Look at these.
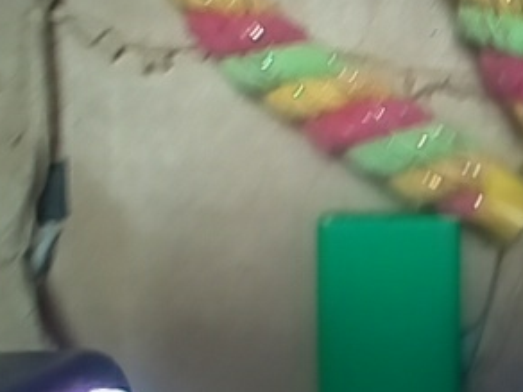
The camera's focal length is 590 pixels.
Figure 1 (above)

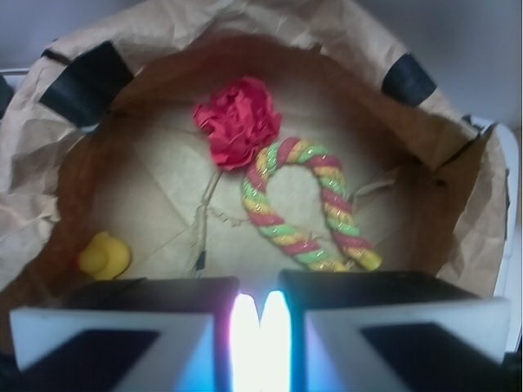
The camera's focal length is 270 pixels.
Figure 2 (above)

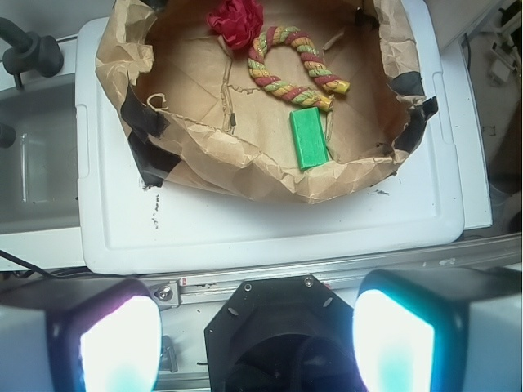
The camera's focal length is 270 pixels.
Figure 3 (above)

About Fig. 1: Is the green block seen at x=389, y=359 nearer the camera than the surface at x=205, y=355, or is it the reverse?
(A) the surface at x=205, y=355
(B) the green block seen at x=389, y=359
(B)

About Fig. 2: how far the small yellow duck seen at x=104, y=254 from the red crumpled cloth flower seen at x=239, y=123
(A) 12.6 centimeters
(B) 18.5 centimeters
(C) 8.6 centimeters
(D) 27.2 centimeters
(A)

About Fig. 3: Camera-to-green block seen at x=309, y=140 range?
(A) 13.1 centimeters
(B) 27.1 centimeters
(B)

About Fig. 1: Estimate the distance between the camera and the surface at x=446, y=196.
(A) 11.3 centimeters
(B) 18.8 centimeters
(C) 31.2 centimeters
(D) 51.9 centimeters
(A)

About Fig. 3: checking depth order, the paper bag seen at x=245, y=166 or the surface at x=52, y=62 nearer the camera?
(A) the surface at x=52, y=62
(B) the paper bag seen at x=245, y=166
(B)

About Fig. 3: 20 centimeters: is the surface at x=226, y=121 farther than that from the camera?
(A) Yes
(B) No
(A)

